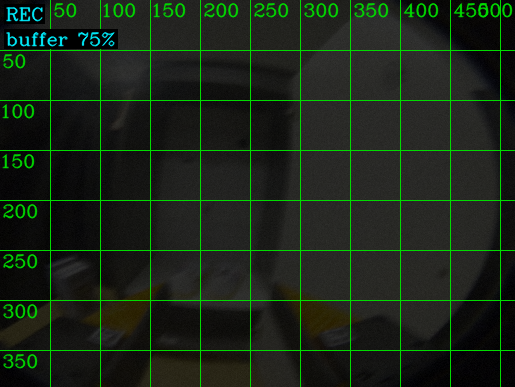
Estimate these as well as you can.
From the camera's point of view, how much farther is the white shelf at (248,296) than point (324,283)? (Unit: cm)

19.6

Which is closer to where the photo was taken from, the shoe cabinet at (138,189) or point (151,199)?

shoe cabinet at (138,189)

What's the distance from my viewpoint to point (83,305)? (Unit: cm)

41.1

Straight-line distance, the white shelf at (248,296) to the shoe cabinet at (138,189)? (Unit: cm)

40.5

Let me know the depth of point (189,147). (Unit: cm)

64.5

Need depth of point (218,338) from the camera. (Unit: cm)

42.7

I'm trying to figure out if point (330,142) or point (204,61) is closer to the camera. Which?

point (330,142)

